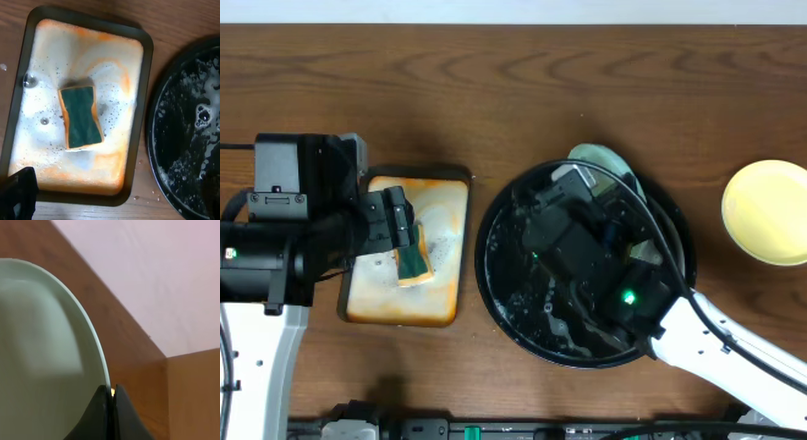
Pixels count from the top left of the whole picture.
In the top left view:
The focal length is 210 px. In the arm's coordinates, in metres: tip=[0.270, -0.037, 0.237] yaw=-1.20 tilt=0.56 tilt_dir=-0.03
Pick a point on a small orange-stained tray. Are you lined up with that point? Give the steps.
Small orange-stained tray: at (21, 67)
Where the gripper would land: (84, 135)
Offset right in the picture ≈ -0.092 m
Offset up in the picture ≈ 0.101 m
Picture right, in the arm's axes = (cos(yaw), sin(yaw)) = (cos(-1.20), sin(-1.20)) = (0.362, -0.932)
Picture up, in the arm's axes = (-sin(yaw), cos(yaw)) = (0.932, 0.362)
Move = offset right × picture right + offset up × picture up = -0.092 × (0.362, -0.932) + 0.101 × (0.932, 0.362) = (0.061, 0.122) m
New position = tip + move = (0.270, -0.037) + (0.061, 0.122) = (0.331, 0.085) m
Length of the move = √(0.061² + 0.122²) = 0.136 m
Lined up (within 0.02 m)? 0.136 ≥ 0.02, so no
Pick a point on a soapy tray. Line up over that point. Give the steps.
Soapy tray: at (48, 143)
Where the gripper would land: (84, 135)
Offset right in the picture ≈ -0.052 m
Offset up in the picture ≈ -0.013 m
Picture right, in the arm's axes = (cos(yaw), sin(yaw)) = (cos(-1.20), sin(-1.20)) = (0.362, -0.932)
Picture up, in the arm's axes = (-sin(yaw), cos(yaw)) = (0.932, 0.362)
Move = offset right × picture right + offset up × picture up = -0.052 × (0.362, -0.932) + (-0.013) × (0.932, 0.362) = (-0.031, 0.044) m
New position = tip + move = (0.270, -0.037) + (-0.031, 0.044) = (0.239, 0.007) m
Length of the move = √((-0.031)² + 0.044²) = 0.054 m
Lined up to begin with (within 0.02 m)? 0.054 ≥ 0.02, so no
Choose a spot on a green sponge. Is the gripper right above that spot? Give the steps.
Green sponge: at (81, 115)
Where the gripper would land: (84, 135)
Offset right in the picture ≈ -0.004 m
Offset up in the picture ≈ 0.031 m
Picture right, in the arm's axes = (cos(yaw), sin(yaw)) = (cos(-1.20), sin(-1.20)) = (0.362, -0.932)
Picture up, in the arm's axes = (-sin(yaw), cos(yaw)) = (0.932, 0.362)
Move = offset right × picture right + offset up × picture up = -0.004 × (0.362, -0.932) + 0.031 × (0.932, 0.362) = (0.027, 0.015) m
New position = tip + move = (0.270, -0.037) + (0.027, 0.015) = (0.297, -0.022) m
Length of the move = √(0.027² + 0.015²) = 0.031 m
Lined up (within 0.02 m)? 0.031 ≥ 0.02, so no
